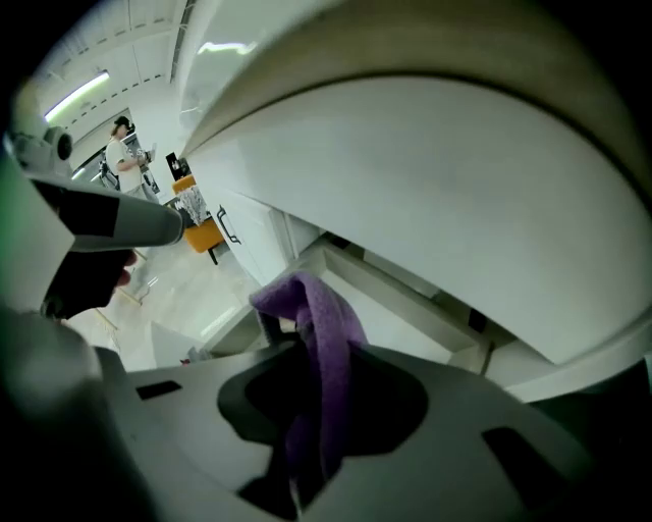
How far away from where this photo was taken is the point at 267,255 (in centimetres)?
28.5

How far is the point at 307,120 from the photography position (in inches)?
2.58

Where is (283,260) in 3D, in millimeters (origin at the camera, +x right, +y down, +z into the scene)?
(-66, -3, 228)

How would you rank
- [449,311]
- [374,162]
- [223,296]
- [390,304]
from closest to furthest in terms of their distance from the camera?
[374,162], [449,311], [390,304], [223,296]

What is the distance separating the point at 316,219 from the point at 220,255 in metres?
1.299

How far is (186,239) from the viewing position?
732mm

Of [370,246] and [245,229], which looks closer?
[370,246]

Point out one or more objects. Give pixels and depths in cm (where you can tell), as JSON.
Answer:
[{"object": "sink counter", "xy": [428, 174], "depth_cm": 5.0}, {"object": "person", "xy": [128, 154]}, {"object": "open white drawer", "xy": [402, 307], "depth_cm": 17.8}, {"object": "purple cloth", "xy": [324, 331], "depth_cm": 8.1}]

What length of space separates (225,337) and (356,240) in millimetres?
192

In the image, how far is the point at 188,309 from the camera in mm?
818

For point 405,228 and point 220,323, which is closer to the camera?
point 405,228

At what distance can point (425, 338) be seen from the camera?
16.9 cm

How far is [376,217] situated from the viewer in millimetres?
81

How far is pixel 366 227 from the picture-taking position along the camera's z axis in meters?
0.091

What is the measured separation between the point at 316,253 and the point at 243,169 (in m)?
0.143

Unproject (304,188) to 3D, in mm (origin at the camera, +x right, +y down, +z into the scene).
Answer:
(-17, -54, 105)

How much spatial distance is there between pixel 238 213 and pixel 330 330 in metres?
0.277

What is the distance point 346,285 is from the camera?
9.13 inches
